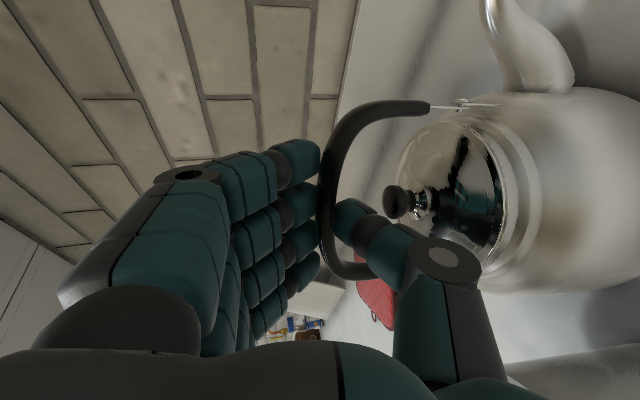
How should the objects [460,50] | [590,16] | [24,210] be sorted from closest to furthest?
1. [590,16]
2. [460,50]
3. [24,210]

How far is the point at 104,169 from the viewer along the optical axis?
0.37 metres

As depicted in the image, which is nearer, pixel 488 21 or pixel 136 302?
pixel 136 302

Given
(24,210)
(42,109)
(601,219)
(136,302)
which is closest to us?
(136,302)

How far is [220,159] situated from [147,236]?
0.06m

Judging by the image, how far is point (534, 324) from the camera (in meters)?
0.22

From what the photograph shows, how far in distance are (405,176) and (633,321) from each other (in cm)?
16.9

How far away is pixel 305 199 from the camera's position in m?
0.15

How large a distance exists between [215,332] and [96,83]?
1.157 ft

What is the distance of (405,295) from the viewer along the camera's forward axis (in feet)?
0.33

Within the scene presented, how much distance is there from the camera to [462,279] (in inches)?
3.97

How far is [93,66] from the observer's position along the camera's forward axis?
10.53 inches

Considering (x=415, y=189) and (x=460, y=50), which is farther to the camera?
(x=460, y=50)

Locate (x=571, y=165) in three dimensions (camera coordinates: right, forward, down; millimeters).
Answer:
(122, 120, -17)

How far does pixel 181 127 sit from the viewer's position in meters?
0.34

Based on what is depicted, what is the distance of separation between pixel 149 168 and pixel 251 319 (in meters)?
0.36

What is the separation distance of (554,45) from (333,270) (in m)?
0.19

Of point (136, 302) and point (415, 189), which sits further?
point (415, 189)

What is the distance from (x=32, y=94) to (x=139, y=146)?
0.355 feet

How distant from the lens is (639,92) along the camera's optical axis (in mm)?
146

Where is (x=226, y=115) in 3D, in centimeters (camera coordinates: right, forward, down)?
(-13.1, 34.6, -11.9)

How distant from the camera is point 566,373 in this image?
0.12 meters

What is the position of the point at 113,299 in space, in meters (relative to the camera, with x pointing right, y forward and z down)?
(-0.038, 0.045, 0.018)
